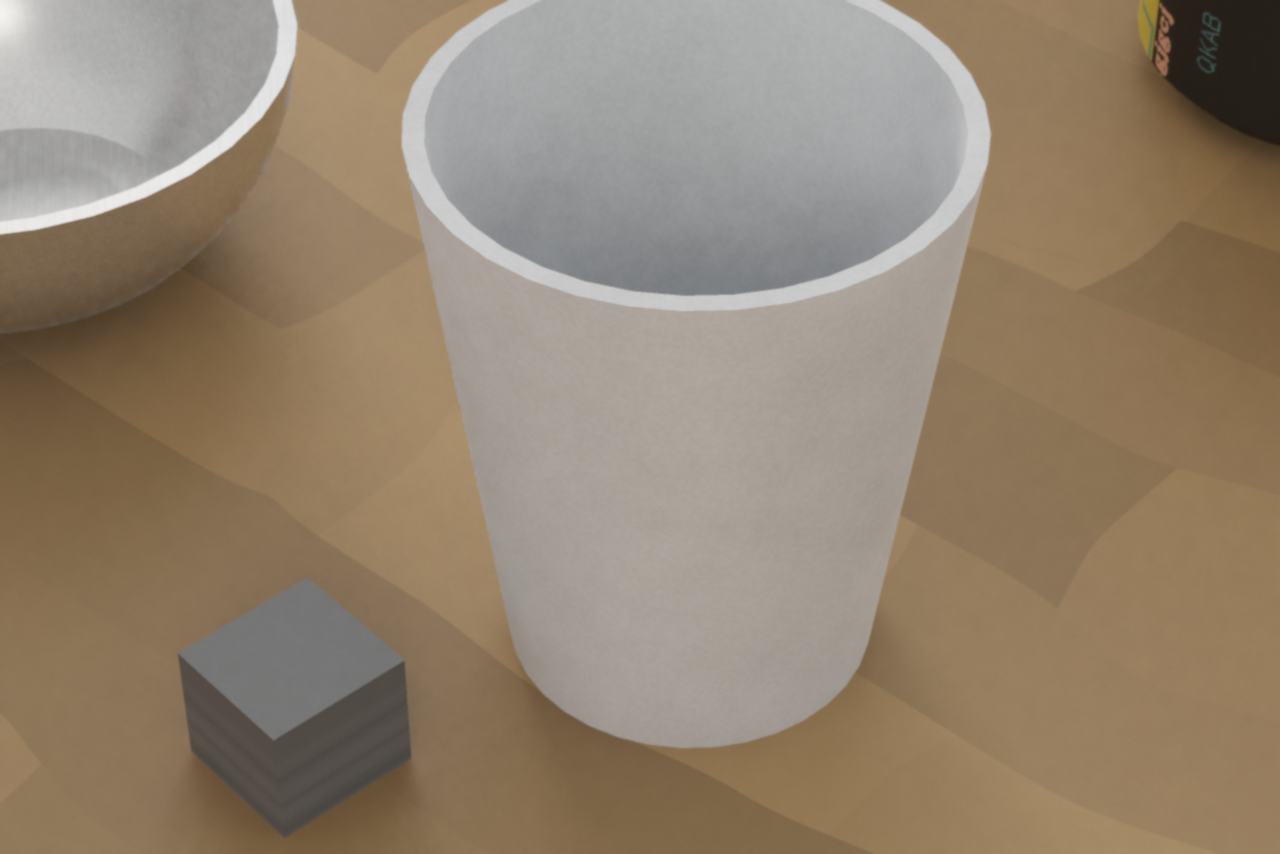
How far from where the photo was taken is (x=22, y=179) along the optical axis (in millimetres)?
577

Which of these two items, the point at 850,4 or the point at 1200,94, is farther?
the point at 1200,94

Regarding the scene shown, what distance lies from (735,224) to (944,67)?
0.052 meters

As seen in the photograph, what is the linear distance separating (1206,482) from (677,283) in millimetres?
95

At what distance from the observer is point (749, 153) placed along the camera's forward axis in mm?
481

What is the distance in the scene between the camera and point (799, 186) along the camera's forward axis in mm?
480

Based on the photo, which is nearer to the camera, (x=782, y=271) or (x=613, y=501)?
(x=613, y=501)

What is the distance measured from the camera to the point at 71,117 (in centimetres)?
58.8

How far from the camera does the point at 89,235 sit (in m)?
0.511

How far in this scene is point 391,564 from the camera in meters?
0.509

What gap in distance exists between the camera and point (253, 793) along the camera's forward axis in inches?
18.41

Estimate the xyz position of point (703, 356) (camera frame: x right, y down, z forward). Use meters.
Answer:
(0.008, -0.009, 0.415)

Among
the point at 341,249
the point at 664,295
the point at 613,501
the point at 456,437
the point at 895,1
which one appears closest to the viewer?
the point at 664,295

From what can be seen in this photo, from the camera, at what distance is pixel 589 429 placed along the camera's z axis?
16.92 inches

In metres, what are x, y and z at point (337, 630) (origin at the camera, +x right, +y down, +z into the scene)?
(-0.044, 0.029, 0.469)

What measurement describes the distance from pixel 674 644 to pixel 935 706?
4.8cm

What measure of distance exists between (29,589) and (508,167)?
0.345 feet
